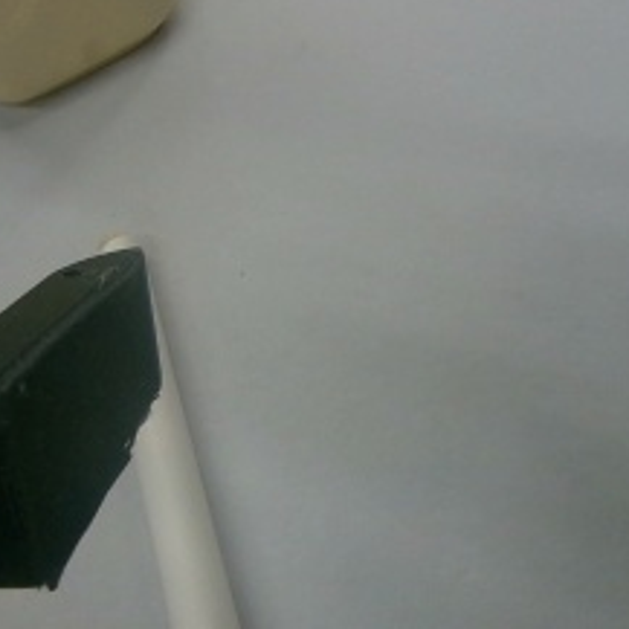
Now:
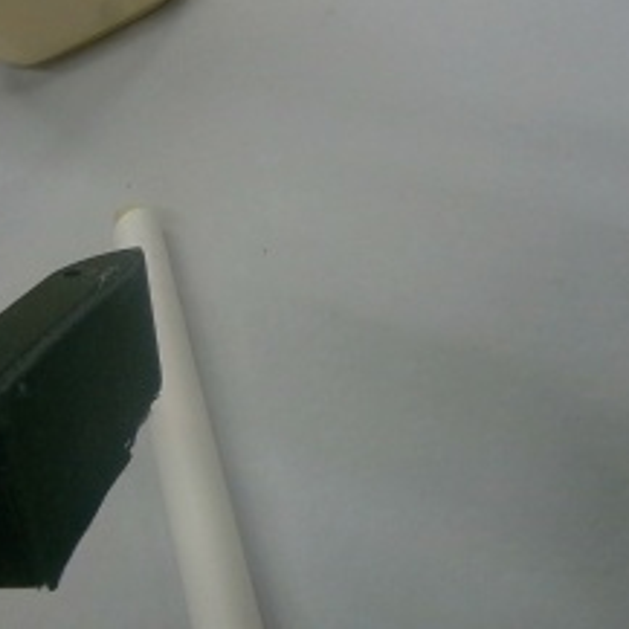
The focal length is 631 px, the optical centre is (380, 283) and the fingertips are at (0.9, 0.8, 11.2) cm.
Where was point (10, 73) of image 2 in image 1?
out of view
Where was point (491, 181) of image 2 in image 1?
[470, 198]
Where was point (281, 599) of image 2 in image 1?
[258, 603]
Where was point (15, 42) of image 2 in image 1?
[4, 80]
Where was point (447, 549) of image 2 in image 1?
[425, 550]
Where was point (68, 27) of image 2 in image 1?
[54, 66]
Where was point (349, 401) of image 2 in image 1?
[327, 412]
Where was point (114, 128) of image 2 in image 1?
[99, 161]
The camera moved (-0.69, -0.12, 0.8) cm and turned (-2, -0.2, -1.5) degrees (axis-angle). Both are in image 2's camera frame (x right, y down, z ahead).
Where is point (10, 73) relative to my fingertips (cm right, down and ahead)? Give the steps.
Same point in image 1: out of view, so can't triangulate
Depth by eye ≈ 21.3 cm
Right of the camera = (x - centre x) · depth / focal length = (10 - 380) · 21.3 / 631 = -12.5 cm
Down from the camera = (y - centre y) · depth / focal length = (73 - 283) · 21.3 / 631 = -7.1 cm
From the fingertips = (right, down, depth) - fingertips = (-12.5, -7.1, 21.3) - (0.9, 0.8, 11.2) = (-13.4, -7.9, 10.1) cm
Between the fingers? no
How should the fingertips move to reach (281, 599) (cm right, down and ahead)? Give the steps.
Same point in image 1: (258, 603)
Lens distortion: small
With the camera's turn undone = (258, 603) rotated by (2, 0.2, 1.5) degrees = (254, 572)
Disparity in x = 254 - 281 = -27 px
Pixels from centre = 254 - 380 = -126 px
Depth = (focal length · move right - pixels from centre · move ahead) / disparity = (631 · (-0.69) - (-126) · 0.8) / (-27) = (-435.39 - (-100.8)) / (-27) = -334.59 / (-27) = 12.4 cm
Right of the camera = (x - centre x) · depth / focal length = (281 - 380) · 12.4 / 631 = -1.9 cm
Down from the camera = (y - centre y) · depth / focal length = (599 - 283) · 12.4 / 631 = 6.2 cm
From the fingertips = (right, down, depth) - fingertips = (-1.9, 6.2, 12.4) - (0.9, 0.8, 11.2) = (-2.8, 5.4, 1.2) cm
Between the fingers? no
